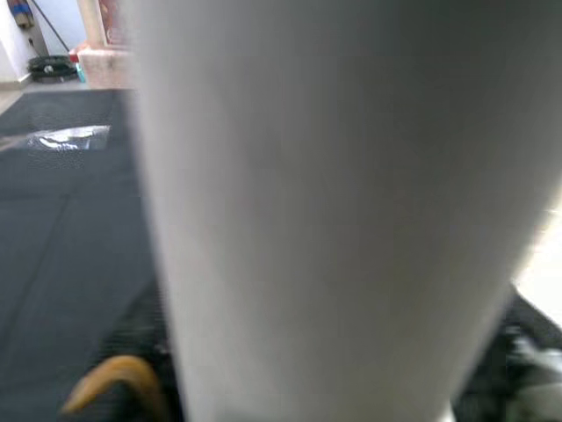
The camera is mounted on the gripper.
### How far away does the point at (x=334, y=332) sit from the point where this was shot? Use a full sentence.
The depth of the point at (x=334, y=332) is 5.6 cm.

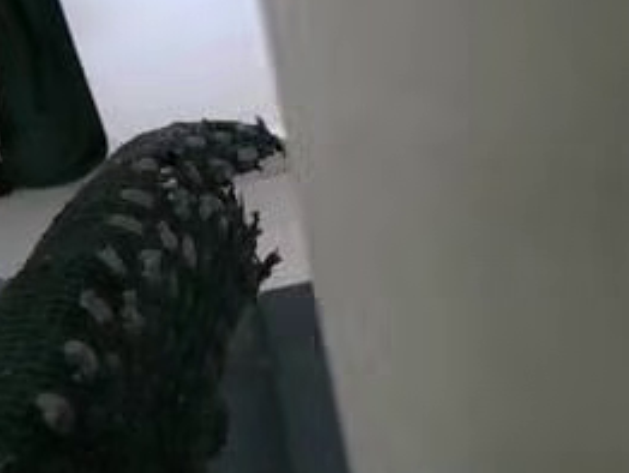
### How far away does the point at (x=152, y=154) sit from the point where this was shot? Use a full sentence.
The depth of the point at (x=152, y=154) is 8.5 cm.

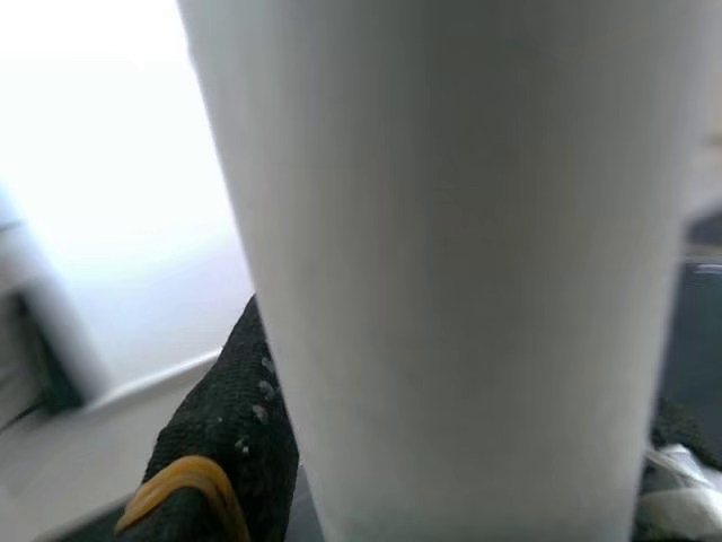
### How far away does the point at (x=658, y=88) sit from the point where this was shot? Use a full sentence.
The depth of the point at (x=658, y=88) is 4.1 cm.

